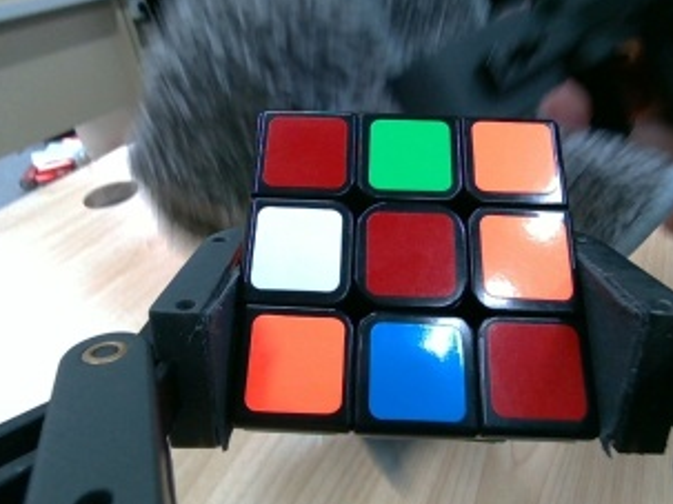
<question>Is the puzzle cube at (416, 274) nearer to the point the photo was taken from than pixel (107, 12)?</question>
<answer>Yes</answer>
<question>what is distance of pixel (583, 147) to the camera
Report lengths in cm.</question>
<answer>11.8 centimetres</answer>
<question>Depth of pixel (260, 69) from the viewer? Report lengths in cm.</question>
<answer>10.9 centimetres</answer>
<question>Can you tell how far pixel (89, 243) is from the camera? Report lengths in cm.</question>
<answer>38.1 centimetres</answer>
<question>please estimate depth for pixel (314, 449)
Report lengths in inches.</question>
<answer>8.5 inches</answer>
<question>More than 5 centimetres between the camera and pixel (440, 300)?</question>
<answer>Yes</answer>
